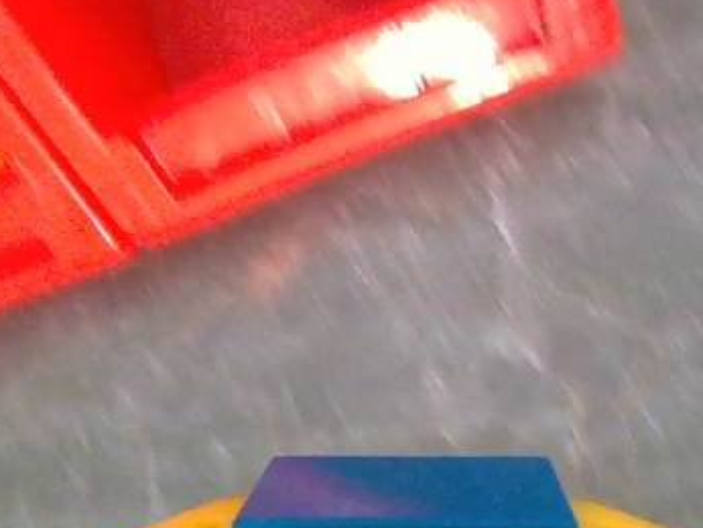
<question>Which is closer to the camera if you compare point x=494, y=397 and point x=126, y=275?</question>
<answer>point x=494, y=397</answer>
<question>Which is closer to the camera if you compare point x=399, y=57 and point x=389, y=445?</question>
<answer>point x=399, y=57</answer>
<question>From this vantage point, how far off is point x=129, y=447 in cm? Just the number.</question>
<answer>21.4</answer>
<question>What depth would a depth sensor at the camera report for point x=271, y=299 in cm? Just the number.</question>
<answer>21.0</answer>
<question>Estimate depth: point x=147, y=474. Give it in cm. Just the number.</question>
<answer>21.2</answer>
